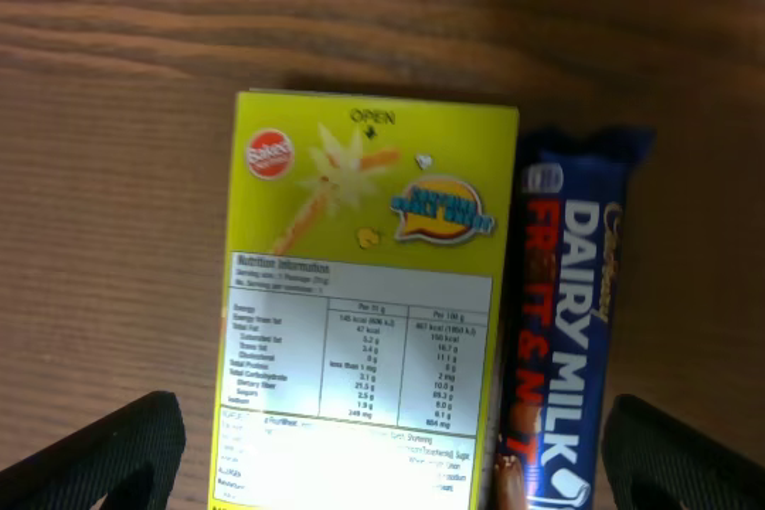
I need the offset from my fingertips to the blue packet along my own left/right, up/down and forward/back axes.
0.051 m to the right, then 0.038 m up, then 0.053 m forward.
